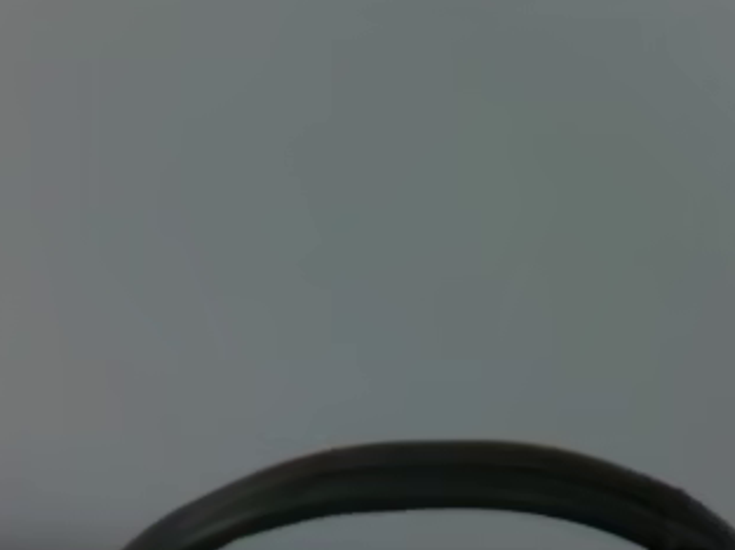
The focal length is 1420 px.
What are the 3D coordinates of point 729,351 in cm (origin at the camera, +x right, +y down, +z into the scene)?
(10.2, 2.2, 39.6)

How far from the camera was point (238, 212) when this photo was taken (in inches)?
18.33

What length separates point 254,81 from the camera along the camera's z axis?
445 millimetres

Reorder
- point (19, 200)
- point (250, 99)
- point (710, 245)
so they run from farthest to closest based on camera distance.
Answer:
point (19, 200), point (250, 99), point (710, 245)

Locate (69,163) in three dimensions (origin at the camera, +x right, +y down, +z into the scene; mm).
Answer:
(-101, -38, 495)

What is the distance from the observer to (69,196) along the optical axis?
1.639 feet

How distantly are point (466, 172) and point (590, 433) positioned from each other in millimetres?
87

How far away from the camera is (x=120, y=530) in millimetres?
540

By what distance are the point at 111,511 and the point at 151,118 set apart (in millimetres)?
154

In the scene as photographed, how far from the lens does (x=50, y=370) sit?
53.1 cm

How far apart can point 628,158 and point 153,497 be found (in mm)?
230

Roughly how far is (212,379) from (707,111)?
0.667 feet

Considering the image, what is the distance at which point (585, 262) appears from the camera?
408mm

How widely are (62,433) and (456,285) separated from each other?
0.18m

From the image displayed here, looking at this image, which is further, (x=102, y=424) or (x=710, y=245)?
(x=102, y=424)

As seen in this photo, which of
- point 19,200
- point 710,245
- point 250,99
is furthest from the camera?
point 19,200

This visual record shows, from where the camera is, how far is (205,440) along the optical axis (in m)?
0.51

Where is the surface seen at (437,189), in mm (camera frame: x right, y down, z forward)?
(21, -26, 425)

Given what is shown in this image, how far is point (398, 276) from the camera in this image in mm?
443

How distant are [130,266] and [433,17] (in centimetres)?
15.2

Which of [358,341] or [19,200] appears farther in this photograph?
[19,200]

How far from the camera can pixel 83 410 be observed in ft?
1.74

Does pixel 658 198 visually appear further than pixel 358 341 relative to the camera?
No
